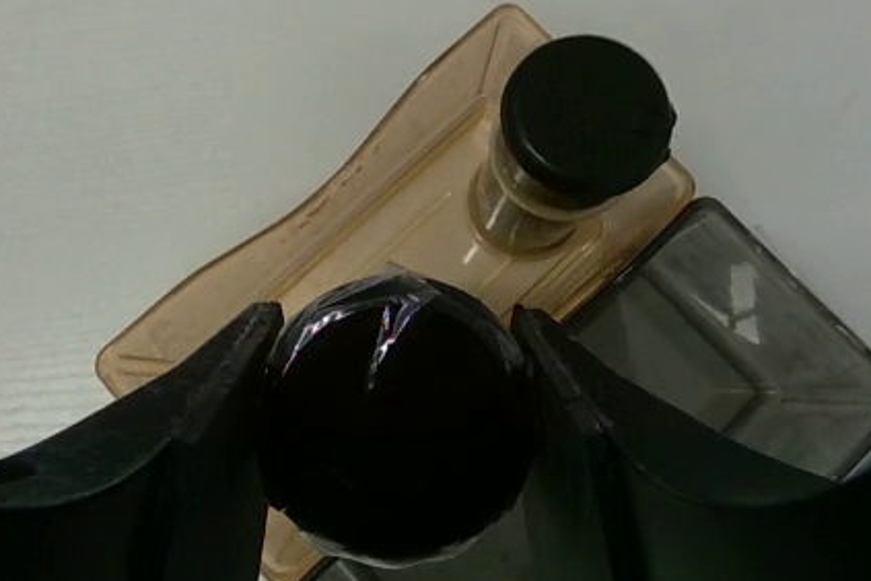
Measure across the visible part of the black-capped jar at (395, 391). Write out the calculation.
True size ≈ 4.2 cm
Endpoints: (395, 275), (395, 565)
Size in pixels = 565 - 275 = 290 px
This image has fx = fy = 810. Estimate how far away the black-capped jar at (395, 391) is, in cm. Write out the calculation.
Depth = focal length · true size / size in pixels = 810 · 4.2 / 290 = 11.7 cm
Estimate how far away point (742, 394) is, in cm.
27.2
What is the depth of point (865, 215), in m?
0.294
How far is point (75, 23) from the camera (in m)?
0.304
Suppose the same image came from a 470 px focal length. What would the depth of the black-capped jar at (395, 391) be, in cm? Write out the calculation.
Depth = focal length · true size / size in pixels = 470 · 4.2 / 290 = 6.8 cm
